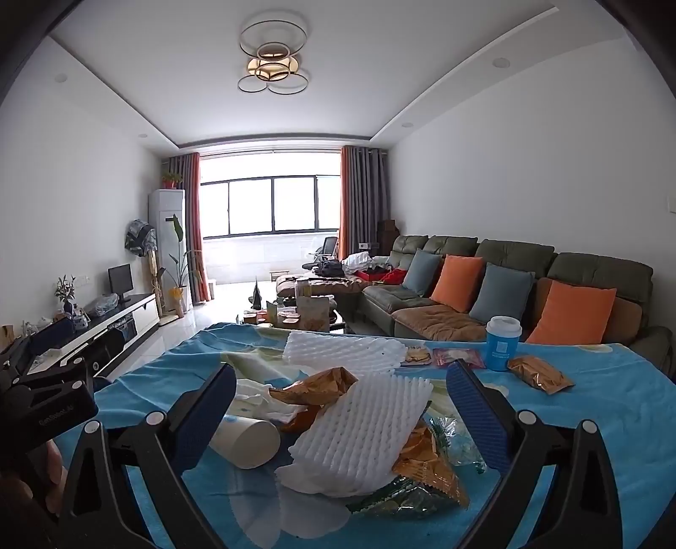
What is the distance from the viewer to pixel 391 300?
1.884 m

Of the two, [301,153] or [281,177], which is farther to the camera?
[281,177]

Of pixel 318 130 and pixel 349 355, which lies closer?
pixel 349 355

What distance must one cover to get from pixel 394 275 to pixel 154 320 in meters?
2.609

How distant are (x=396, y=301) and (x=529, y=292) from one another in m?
0.963

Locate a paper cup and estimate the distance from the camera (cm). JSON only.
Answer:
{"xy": [247, 439], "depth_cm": 16.9}

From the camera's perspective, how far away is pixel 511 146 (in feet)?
4.502

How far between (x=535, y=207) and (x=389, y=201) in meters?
2.530

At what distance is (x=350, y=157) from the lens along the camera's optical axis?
11.056 ft

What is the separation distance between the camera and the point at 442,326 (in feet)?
4.397

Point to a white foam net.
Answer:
[363, 435]

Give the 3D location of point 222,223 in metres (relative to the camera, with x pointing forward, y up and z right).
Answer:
(4.241, 1.250, -2.147)

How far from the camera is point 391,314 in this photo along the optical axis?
1763 mm

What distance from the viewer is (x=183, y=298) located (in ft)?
9.573

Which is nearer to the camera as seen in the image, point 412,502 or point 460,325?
point 412,502

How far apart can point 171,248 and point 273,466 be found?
341.2cm

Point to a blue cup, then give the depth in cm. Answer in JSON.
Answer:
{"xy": [502, 343], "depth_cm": 30.7}

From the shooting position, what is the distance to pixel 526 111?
3.667 feet

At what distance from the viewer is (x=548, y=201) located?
116.2 centimetres

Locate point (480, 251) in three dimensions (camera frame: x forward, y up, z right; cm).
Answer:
(165.4, 29.2, 99.9)
